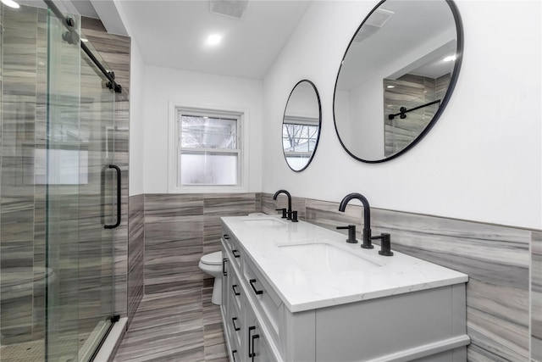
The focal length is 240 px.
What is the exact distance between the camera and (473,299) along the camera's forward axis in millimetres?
751

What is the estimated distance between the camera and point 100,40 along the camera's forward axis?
1955 mm

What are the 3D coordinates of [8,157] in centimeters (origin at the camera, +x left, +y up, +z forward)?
(151, 14, 137)

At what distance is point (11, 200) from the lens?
54.2 inches

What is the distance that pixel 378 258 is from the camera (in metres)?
0.95

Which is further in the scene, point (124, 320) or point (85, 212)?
point (124, 320)

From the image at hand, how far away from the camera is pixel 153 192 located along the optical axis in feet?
8.60

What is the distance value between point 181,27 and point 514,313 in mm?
2621

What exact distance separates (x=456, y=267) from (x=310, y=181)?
44.0 inches

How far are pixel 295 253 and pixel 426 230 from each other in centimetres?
56

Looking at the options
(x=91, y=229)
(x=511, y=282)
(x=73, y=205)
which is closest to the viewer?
(x=511, y=282)

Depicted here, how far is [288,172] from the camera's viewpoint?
2232 mm

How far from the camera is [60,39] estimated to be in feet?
3.66

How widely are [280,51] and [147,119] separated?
1.60 meters

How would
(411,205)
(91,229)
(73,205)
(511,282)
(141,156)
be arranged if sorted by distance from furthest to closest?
(141,156) → (91,229) → (73,205) → (411,205) → (511,282)

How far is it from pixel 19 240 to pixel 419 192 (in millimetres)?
2136

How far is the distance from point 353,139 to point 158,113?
222cm

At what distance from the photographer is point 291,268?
0.82 meters

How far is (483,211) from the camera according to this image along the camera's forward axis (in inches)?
29.6

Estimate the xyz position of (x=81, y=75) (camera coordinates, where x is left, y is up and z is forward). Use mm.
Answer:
(1097, 614, 1381)

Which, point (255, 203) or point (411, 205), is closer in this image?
point (411, 205)

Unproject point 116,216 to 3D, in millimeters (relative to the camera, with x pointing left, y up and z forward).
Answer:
(1242, -286, 1915)
